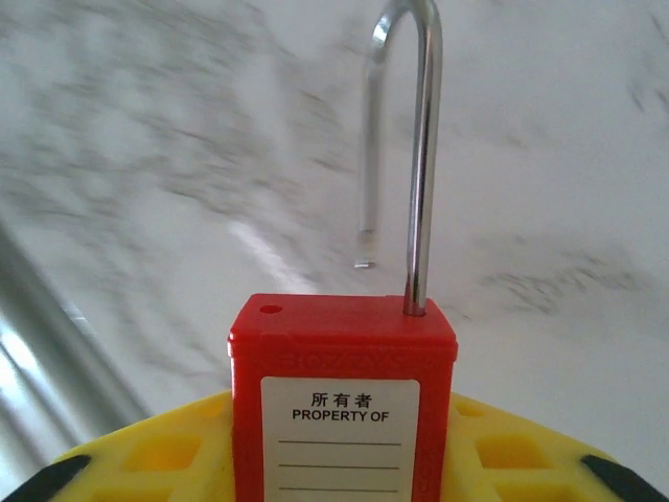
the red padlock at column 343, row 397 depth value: 0.069 m
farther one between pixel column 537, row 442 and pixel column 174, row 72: pixel column 174, row 72
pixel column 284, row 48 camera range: 0.149 m
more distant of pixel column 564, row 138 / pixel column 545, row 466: pixel column 564, row 138
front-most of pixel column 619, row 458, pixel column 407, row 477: pixel column 407, row 477
